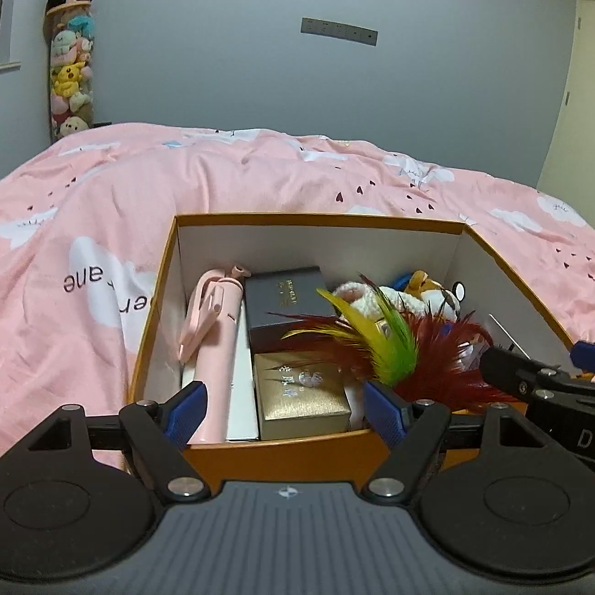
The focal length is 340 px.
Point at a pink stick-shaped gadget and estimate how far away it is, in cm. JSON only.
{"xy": [213, 312], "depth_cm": 24.0}
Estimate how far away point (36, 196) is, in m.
0.442
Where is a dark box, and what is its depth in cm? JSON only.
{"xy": [284, 292], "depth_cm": 29.7}
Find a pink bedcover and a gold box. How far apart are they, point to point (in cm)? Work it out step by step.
Pink bedcover: pixel (37, 288), depth ≈ 27.0 cm
Gold box: pixel (302, 401), depth ≈ 22.1 cm
Gap in the image plane ≈ 26.9 cm
Depth gap = 27.0 − 22.1 = 4.9 cm
Total distance = √(gap in the image plane² + depth gap²) = √(26.9² + 4.9²) = 27.3 cm
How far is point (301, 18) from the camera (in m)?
1.370
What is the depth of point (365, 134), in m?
1.766
